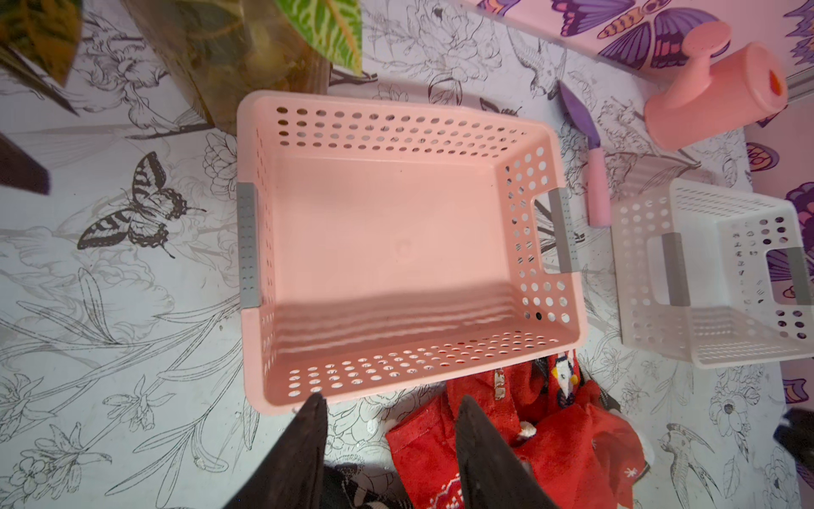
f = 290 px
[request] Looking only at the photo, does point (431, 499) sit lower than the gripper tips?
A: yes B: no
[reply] A
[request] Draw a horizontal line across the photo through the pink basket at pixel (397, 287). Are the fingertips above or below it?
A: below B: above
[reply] A
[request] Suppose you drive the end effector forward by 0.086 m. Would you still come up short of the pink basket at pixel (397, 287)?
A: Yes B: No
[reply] A
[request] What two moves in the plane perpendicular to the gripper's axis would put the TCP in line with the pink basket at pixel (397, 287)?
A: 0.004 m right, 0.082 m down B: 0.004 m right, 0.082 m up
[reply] A
